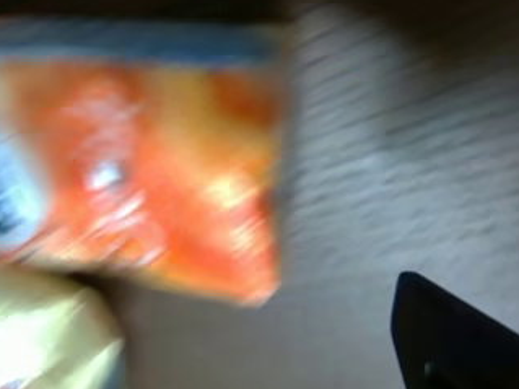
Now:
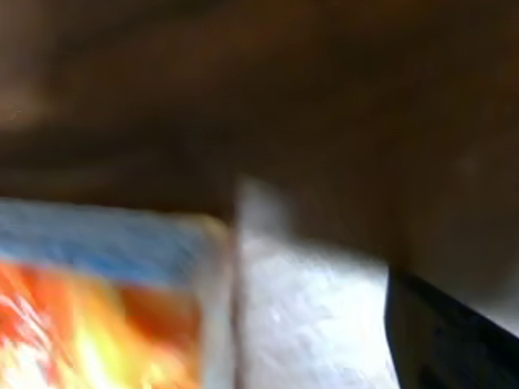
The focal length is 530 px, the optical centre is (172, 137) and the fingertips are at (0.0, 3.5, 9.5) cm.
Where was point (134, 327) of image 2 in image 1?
[220, 105]
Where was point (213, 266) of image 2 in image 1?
[286, 60]
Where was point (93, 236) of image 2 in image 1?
[169, 41]
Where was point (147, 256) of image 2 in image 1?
[224, 53]
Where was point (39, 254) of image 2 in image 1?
[124, 53]
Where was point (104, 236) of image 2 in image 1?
[180, 41]
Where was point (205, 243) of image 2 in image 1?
[274, 46]
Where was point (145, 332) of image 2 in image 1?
[230, 109]
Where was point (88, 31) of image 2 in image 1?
out of view
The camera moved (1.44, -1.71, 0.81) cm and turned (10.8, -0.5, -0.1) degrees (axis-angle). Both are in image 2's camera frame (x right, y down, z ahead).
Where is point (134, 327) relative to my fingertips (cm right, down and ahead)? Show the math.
Same point in image 1: (220, 105)
Lens distortion: small
With the camera's turn undone = (220, 105) rotated by (-10.8, 0.5, 0.1) degrees = (225, 205)
Shift in y = 205 - 327 = -122 px
Pixels from centre = 205 - 137 = 68 px
Depth = (focal length · move down - pixels from centre · move ahead) / shift = (530 · (-1.71) - 68 · 0.81) / (-122) = (-906.3 - 55.08) / (-122) = -961.38 / (-122) = 7.9 cm
Right of the camera = (x - centre x) · depth / focal length = (134 - 172) · 7.9 / 530 = -0.6 cm
Down from the camera = (y - centre y) · depth / focal length = (327 - 137) · 7.9 / 530 = 2.8 cm
Offset = (right, down, depth) - fingertips = (-0.6, 2.8, 7.9) - (0.0, 3.5, 9.5) = (-0.6, -0.7, -1.6) cm
Between the fingers? maybe
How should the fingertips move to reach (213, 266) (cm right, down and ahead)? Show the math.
Same point in image 1: (286, 60)
Lens distortion: small
With the camera's turn undone = (286, 60) rotated by (-10.8, 0.5, 0.1) degrees = (290, 161)
Shift in y = 161 - 266 = -105 px
Pixels from centre = 161 - 137 = 24 px
Depth = (focal length · move down - pixels from centre · move ahead) / shift = (530 · (-1.71) - 24 · 0.81) / (-105) = (-906.3 - 19.44) / (-105) = -925.74 / (-105) = 8.8 cm
Right of the camera = (x - centre x) · depth / focal length = (213 - 172) · 8.8 / 530 = 0.7 cm
Down from the camera = (y - centre y) · depth / focal length = (266 - 137) · 8.8 / 530 = 2.1 cm
Offset = (right, down, depth) - fingertips = (0.7, 2.1, 8.8) - (0.0, 3.5, 9.5) = (0.7, -1.4, -0.7) cm
Between the fingers? maybe
